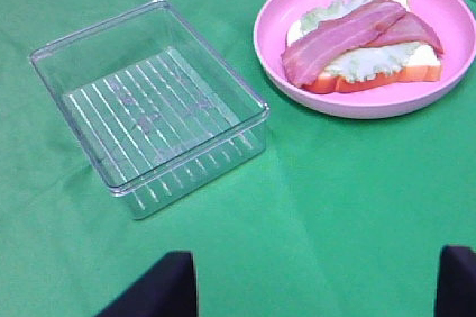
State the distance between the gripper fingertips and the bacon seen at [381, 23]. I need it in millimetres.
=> about 428 mm
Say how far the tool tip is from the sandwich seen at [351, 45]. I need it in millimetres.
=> about 408 mm
